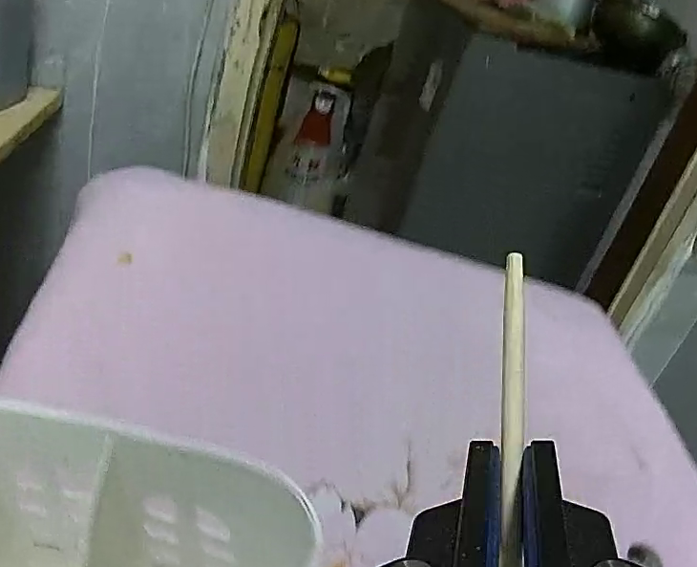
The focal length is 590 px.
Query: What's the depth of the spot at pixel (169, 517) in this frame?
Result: 7.5 inches, roughly.
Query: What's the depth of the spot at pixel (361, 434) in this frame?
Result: 13.7 inches, roughly.
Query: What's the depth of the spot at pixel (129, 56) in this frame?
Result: 25.8 inches, roughly.
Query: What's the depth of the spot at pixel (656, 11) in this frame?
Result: 40.8 inches, roughly.
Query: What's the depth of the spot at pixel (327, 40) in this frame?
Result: 70.5 inches, roughly.
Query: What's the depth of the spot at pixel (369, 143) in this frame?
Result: 62.2 inches, roughly.
